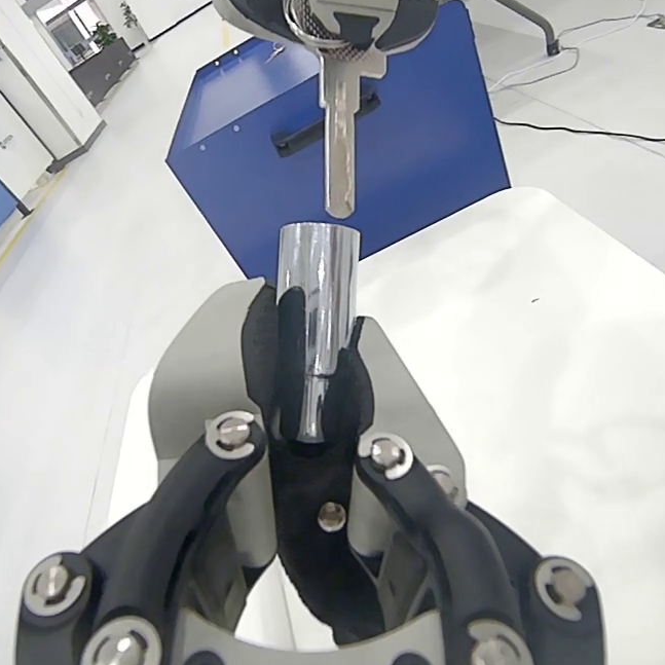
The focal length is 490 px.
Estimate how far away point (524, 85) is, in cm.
214.1
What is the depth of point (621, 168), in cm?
148.7
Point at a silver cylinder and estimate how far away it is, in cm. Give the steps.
Position in the image: (317, 255)
Edges: (307, 441), (321, 223)
Apparent size = √((321 − 307)² + (441 − 223)²) = 218 px
Actual size ≈ 5.0 cm
Depth = focal length × actual size ÷ apparent size = 490 × 5.0 ÷ 218 = 11.2 cm
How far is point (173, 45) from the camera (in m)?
6.789
